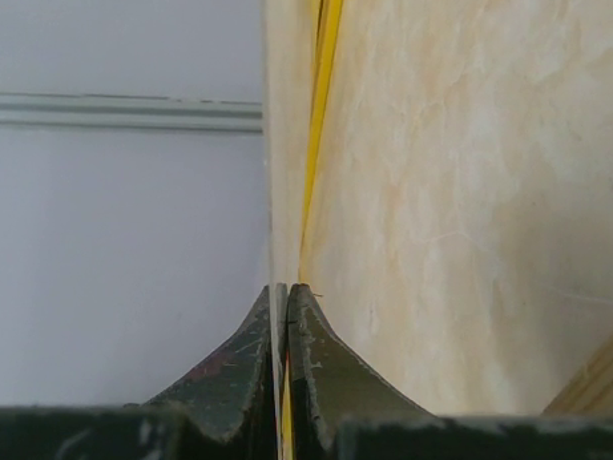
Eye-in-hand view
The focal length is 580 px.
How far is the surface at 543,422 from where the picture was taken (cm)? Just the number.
3.4
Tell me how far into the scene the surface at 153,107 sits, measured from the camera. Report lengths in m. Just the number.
0.663
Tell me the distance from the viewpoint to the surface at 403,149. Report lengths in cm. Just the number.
22.5
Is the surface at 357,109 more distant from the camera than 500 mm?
No
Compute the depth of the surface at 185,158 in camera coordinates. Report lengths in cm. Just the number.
67.6
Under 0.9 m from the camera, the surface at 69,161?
Yes
